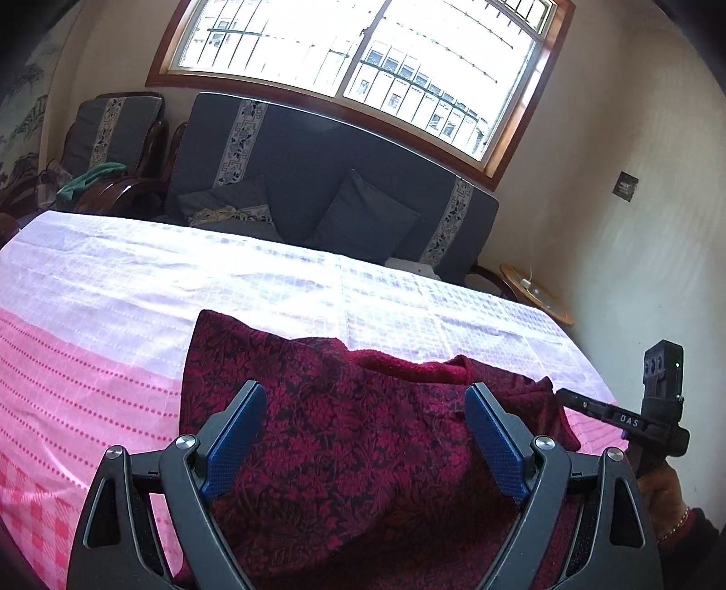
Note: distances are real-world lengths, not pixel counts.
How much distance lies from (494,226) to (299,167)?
1236mm

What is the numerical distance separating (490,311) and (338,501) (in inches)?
21.30

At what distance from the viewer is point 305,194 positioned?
1092mm

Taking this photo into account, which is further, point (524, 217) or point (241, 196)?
point (524, 217)

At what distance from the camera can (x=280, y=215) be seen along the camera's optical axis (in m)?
1.11

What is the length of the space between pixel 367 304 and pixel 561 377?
1.456 feet

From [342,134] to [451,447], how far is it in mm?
1180

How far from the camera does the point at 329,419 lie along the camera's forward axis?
0.581 ft

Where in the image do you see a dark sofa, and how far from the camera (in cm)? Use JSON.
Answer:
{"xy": [318, 182], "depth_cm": 107.7}

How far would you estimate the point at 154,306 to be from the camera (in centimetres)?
23.4

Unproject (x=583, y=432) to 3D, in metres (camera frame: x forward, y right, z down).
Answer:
(0.346, 0.390, 0.222)

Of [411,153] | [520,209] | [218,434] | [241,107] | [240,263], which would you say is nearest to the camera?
[218,434]

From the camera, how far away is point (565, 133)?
4.117 feet

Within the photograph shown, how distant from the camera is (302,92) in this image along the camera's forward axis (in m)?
1.02

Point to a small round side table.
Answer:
[536,291]

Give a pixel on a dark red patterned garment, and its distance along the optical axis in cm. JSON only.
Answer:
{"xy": [340, 431], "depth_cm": 17.2}

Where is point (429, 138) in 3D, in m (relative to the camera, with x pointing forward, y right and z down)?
(1.338, 0.367, -0.950)

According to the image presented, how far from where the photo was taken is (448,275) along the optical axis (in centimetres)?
147.1

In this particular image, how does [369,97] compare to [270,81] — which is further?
[369,97]

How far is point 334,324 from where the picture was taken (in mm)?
336
